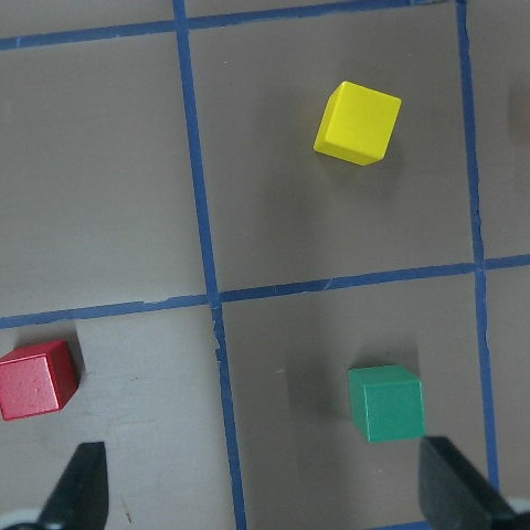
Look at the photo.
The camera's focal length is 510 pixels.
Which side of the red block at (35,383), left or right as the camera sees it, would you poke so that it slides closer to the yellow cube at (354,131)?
left
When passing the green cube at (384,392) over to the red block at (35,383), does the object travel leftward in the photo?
yes
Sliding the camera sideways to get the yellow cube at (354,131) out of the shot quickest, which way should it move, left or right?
left
